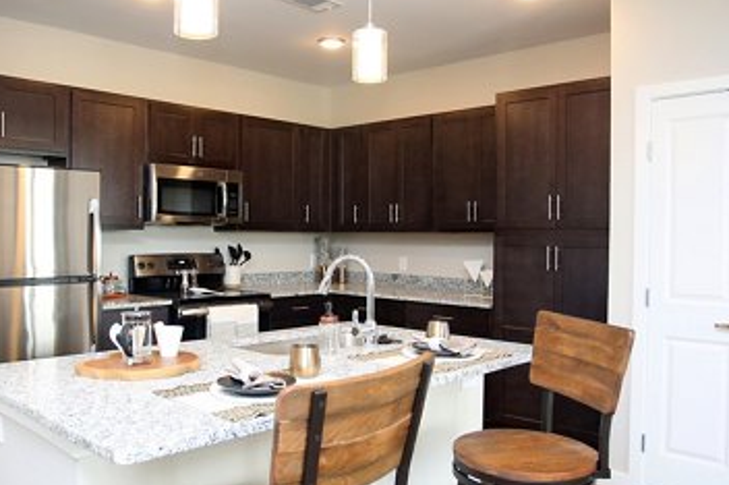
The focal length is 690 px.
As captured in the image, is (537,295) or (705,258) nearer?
(705,258)

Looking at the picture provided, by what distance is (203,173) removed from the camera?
16.4 feet

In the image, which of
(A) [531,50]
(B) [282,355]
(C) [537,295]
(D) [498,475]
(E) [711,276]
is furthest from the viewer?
(A) [531,50]

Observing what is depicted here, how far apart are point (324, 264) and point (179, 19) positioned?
4.41 meters

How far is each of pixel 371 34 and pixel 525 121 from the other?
83.8 inches

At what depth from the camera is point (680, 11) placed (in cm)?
365

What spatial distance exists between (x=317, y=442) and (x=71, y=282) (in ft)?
9.58

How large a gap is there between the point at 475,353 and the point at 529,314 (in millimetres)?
2010

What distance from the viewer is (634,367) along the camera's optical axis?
3.74m

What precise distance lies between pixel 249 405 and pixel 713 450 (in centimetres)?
277

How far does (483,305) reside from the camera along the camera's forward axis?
15.9 ft

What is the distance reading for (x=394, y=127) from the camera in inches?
220

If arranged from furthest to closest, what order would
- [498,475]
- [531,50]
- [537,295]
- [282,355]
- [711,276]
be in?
[531,50] > [537,295] > [711,276] > [282,355] > [498,475]

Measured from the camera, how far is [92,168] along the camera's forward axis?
14.6 feet

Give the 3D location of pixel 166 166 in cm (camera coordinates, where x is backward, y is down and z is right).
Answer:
(-479, -53, -139)

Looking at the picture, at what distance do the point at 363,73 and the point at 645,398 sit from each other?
235 centimetres

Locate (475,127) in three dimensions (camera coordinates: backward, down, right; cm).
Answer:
(-507, -82, 79)

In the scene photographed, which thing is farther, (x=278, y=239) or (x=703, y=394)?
(x=278, y=239)

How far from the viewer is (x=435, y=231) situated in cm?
532

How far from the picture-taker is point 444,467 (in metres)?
2.73

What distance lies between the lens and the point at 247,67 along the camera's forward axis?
5.76 metres

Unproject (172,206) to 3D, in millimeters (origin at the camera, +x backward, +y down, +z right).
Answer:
(-4838, -255, -1365)

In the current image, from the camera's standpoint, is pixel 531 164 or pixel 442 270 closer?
pixel 531 164
